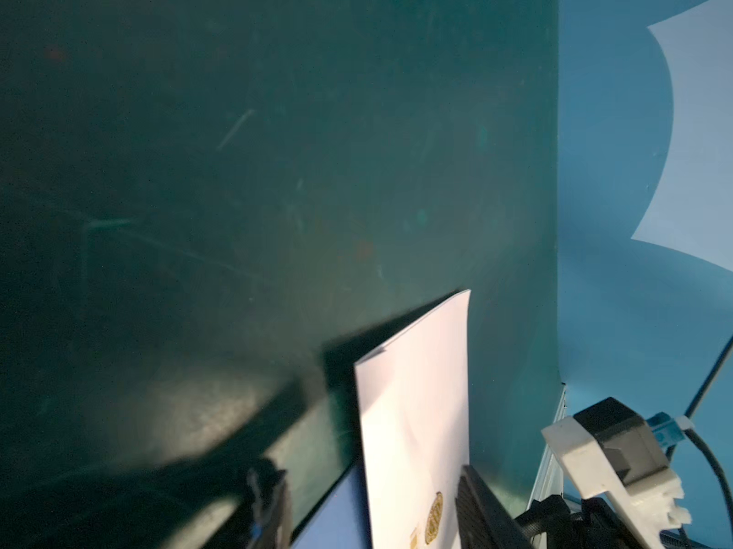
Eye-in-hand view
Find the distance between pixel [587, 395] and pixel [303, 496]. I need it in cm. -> 56.8
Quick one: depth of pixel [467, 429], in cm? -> 20.2
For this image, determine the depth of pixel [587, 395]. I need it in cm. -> 49.3
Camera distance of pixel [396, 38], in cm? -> 12.8
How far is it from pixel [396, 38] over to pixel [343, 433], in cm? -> 14.6
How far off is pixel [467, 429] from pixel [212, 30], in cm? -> 22.3
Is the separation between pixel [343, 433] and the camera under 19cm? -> yes
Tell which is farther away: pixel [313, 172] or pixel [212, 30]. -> pixel [313, 172]
